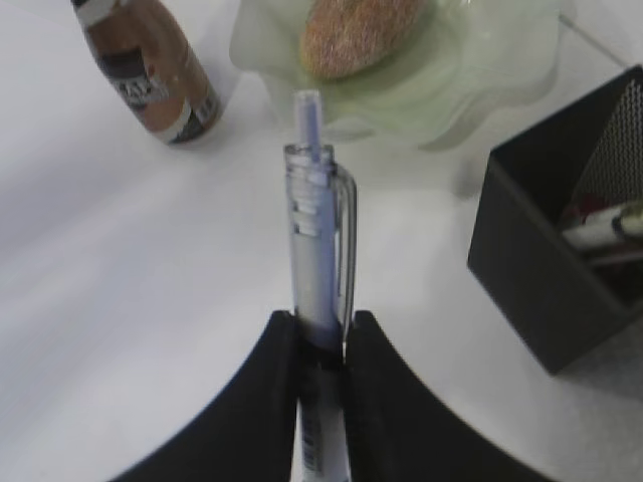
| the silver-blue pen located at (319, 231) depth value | 107 mm |
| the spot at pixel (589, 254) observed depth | 223 mm |
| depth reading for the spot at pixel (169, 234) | 336 mm |
